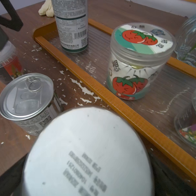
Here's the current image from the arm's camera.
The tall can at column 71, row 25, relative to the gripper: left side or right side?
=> left
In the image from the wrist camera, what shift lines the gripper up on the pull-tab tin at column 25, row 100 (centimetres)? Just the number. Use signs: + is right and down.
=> (-8.5, -1.7)
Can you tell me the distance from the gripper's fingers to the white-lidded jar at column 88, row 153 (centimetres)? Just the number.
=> 3.0
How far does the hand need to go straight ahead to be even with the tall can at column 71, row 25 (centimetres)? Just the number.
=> 19.7
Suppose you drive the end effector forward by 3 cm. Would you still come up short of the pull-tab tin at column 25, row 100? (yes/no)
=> Yes.
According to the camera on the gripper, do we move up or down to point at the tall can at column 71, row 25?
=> up
